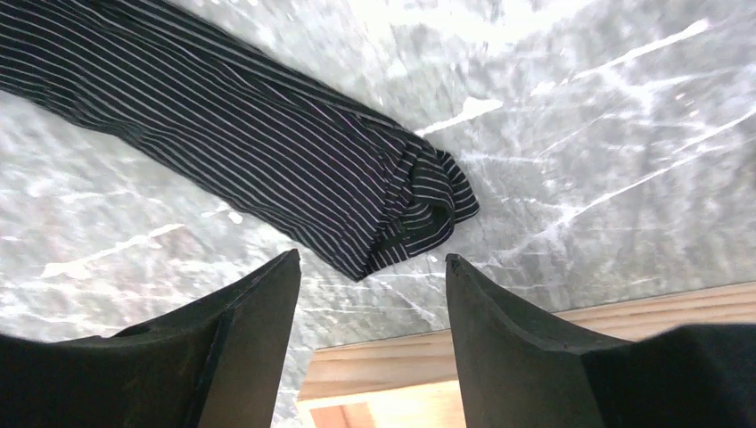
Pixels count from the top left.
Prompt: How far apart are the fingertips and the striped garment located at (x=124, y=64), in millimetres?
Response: 174 millimetres

